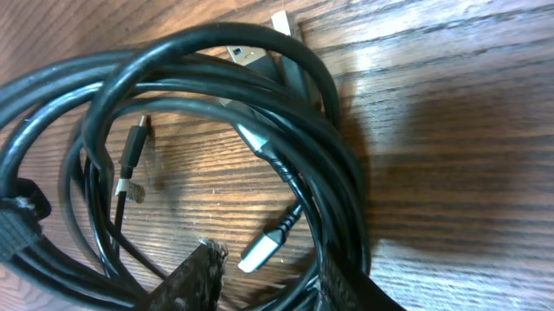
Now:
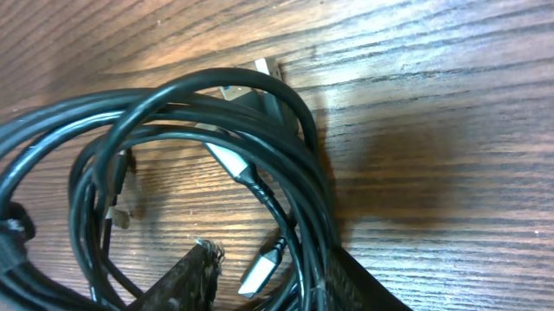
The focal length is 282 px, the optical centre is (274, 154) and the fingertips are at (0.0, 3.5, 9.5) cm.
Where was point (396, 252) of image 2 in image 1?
[448, 243]
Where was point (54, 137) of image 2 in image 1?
[49, 109]
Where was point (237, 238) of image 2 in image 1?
[261, 220]
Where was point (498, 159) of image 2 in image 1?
out of view
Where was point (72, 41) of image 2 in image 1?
[90, 12]
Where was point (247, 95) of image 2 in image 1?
[261, 59]
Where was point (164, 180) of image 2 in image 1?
[185, 156]
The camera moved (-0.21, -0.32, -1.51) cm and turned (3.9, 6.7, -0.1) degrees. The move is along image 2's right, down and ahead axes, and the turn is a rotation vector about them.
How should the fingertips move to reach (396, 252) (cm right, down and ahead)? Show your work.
Match in image 1: (448, 243)
Lens distortion: small
Corrected for the turn = (448, 243) rotated by (-3.9, -6.7, 0.1) degrees = (409, 259)
Disparity in x = 409 − 396 = 13 px
Pixels from centre = 409 − 274 = 135 px
Depth = (focal length × move right − pixels from centre × move ahead) / disparity = (282 × (-0.21) − 135 × (-1.51)) / 13 = (-59.22 − (-203.85)) / 13 = 144.63 / 13 = 11.1 cm
Right of the camera = (x − centre x) × depth / focal length = (396 − 274) × 11.1 / 282 = 4.8 cm
Down from the camera = (y − centre y) × depth / focal length = (252 − 154) × 11.1 / 282 = 3.9 cm
From the fingertips = (right, down, depth) − fingertips = (4.8, 3.9, 11.1) − (0.0, 3.5, 9.5) = (4.8, 0.4, 1.6) cm
If I closed now, would that point be between the fingertips? maybe
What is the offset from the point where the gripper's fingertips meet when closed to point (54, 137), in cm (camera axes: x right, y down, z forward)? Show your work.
Match in image 1: (49, 109)
Lens distortion: small
Corrected for the turn = (49, 109) rotated by (-3.9, -6.7, 0.1) degrees = (-8, 124)
Disparity in x = -8 − 54 = -62 px
Pixels from centre = -8 − 274 = -282 px
Depth = (focal length × move right − pixels from centre × move ahead) / disparity = (282 × (-0.21) − (-282) × (-1.51)) / (-62) = (-59.22 − 425.82) / (-62) = -485.04 / (-62) = 7.8 cm
Right of the camera = (x − centre x) × depth / focal length = (54 − 274) × 7.8 / 282 = -6.1 cm
Down from the camera = (y − centre y) × depth / focal length = (137 − 154) × 7.8 / 282 = -0.5 cm
From the fingertips = (right, down, depth) − fingertips = (-6.1, -0.5, 7.8) − (0.0, 3.5, 9.5) = (-6.1, -4.0, -1.7) cm
If I closed now, would that point be between the fingertips? no
